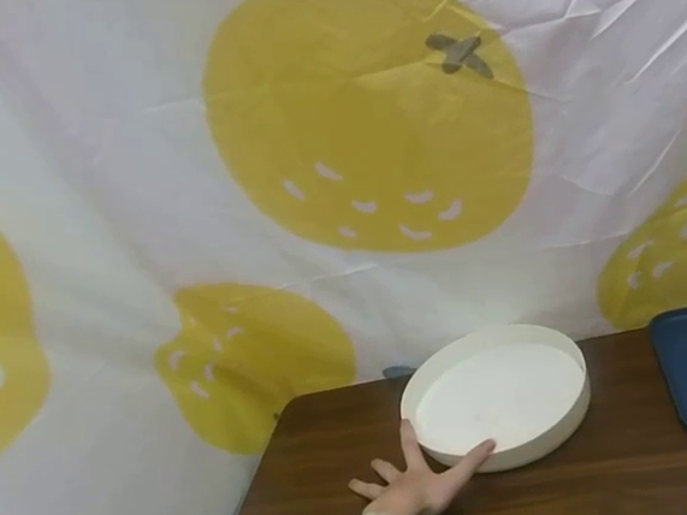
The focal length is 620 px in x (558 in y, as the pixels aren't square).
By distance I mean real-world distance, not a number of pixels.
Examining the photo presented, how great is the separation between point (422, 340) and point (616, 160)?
1.143ft

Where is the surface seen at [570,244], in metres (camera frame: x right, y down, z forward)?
(0.248, -0.017, 0.653)

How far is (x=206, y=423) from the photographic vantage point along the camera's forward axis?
2.462 feet

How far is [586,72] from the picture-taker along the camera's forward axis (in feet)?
1.776

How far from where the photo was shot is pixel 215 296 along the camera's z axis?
0.760 m

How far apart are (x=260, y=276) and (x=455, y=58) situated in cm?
35.8

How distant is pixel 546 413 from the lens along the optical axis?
60.3 cm

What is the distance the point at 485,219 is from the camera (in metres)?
0.649

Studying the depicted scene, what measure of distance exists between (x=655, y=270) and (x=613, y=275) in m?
0.047

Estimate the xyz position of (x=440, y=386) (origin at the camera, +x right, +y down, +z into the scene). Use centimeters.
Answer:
(11.5, 17.0, 72.1)

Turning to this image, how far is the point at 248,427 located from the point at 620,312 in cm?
49.9

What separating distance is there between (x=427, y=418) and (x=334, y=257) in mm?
232

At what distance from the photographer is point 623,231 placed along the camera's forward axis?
0.630 metres

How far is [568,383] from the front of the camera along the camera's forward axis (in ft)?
2.059

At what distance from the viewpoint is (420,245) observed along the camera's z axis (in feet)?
2.275

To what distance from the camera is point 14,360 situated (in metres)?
0.560

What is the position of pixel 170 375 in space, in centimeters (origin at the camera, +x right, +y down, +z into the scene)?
(-19.3, 14.8, 72.7)

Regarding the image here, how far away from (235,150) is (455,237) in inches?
10.00
